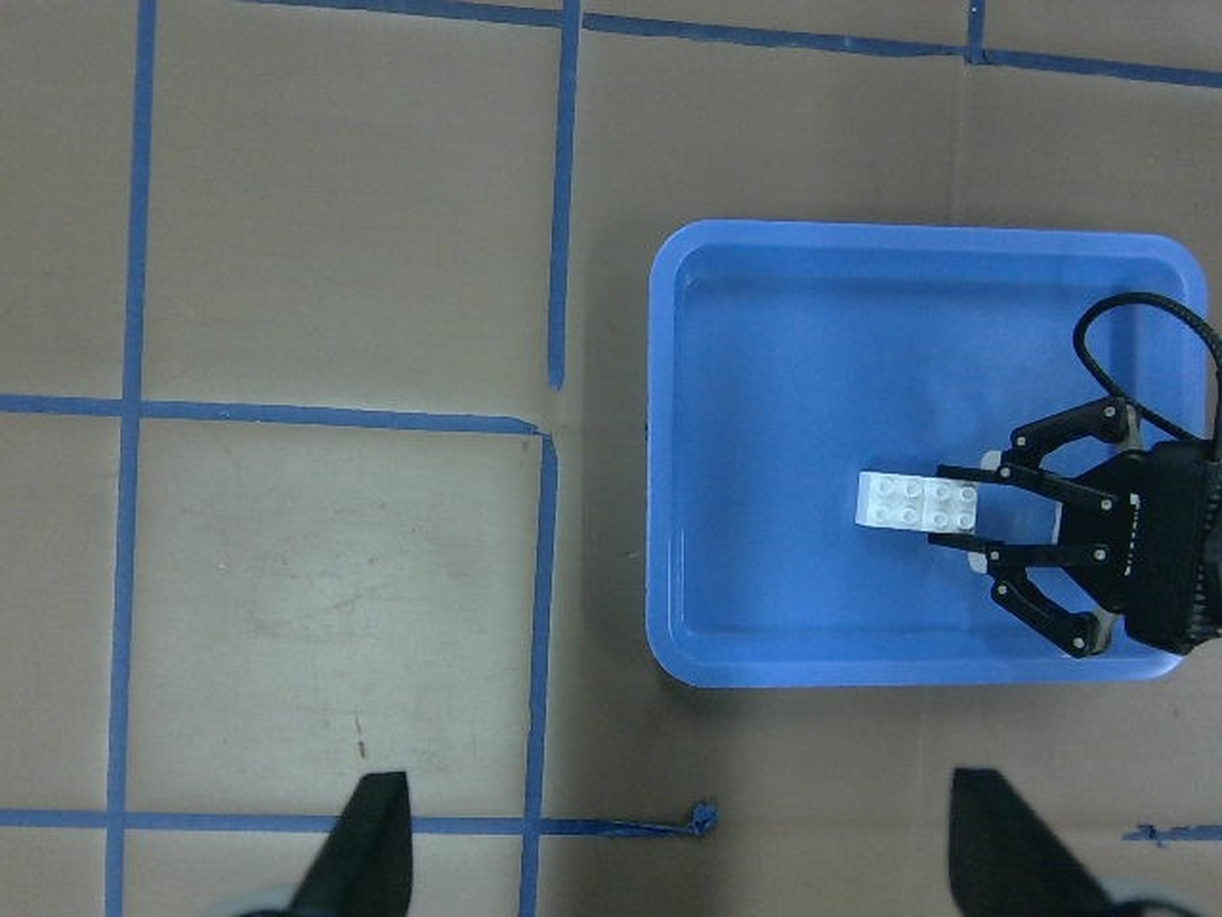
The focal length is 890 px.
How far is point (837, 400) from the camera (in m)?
0.539
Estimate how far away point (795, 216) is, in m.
0.535
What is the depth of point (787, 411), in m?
0.537
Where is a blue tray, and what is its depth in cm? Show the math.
Location: (821, 352)
Endpoints: (924, 683), (928, 228)
Size in pixels = sqrt((928 - 924)^2 + (683 - 228)^2) = 455 px
Actual size ≈ 26.4 cm
Depth = focal length * actual size / size in pixels = 890 * 26.4 / 455 = 51.6 cm
